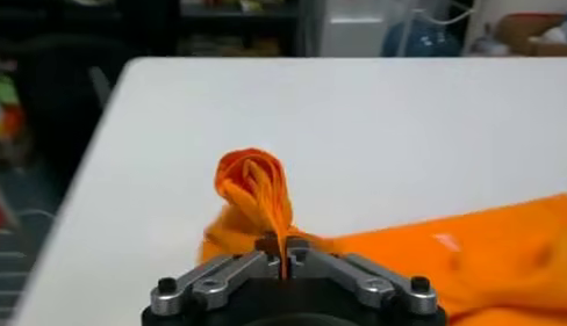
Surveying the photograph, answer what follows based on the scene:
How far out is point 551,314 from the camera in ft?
1.07

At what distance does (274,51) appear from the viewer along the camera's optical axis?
199.3 cm

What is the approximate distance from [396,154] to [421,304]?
13.34 inches

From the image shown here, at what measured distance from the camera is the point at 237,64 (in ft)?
2.08

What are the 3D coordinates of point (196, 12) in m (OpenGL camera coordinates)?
(-0.391, 0.682, -1.684)

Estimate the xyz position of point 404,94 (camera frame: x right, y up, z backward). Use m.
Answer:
(0.184, 0.105, -0.589)

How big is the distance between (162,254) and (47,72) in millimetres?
865

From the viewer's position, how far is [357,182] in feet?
1.44

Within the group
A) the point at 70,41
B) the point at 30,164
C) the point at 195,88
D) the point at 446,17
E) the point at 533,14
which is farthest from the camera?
the point at 533,14

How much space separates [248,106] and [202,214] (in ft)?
0.67

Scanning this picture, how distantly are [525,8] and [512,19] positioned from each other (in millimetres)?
98

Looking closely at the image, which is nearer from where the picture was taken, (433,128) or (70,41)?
(433,128)

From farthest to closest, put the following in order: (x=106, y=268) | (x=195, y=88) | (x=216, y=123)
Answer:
(x=195, y=88) → (x=216, y=123) → (x=106, y=268)

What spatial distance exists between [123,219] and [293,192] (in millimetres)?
179

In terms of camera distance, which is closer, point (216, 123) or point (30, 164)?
point (216, 123)

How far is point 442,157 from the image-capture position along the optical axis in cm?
48.3

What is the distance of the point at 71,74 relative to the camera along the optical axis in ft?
3.26

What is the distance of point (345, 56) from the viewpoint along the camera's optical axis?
1.78 metres

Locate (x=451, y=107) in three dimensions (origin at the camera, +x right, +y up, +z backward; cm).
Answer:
(24.6, 8.2, -57.0)

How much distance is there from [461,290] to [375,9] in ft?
5.16

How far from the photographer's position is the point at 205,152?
46.3 cm

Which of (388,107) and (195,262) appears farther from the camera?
(388,107)

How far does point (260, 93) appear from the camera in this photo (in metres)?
0.57
